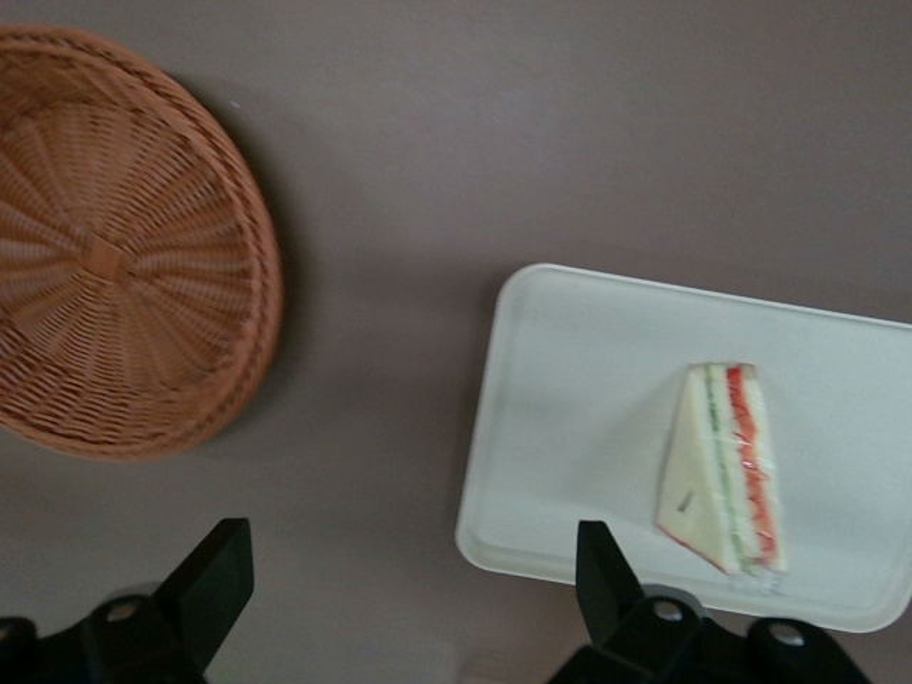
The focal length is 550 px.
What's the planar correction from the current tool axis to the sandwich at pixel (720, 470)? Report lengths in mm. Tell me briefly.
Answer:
You'd move 188mm right and 62mm down.
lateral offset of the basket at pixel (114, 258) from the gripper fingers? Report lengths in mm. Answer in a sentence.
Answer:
Compared with the fingertips, the basket at pixel (114, 258) sits off to the side by 246mm left.
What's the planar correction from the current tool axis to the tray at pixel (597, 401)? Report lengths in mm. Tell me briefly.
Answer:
It's 121mm right and 32mm down.
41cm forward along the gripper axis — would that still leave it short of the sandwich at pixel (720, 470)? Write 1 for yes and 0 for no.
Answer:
0
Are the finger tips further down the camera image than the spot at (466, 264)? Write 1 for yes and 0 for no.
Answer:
1.
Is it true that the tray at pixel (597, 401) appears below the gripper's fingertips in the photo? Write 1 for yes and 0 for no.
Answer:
0.
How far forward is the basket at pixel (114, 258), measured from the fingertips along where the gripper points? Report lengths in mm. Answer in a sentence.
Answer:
The approach-axis offset between the TCP and the basket at pixel (114, 258) is 268mm.
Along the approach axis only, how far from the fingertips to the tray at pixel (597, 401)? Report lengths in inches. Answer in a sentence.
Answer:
Projected onto the approach axis, the distance from the fingertips to the tray at pixel (597, 401) comes to 10.4in.
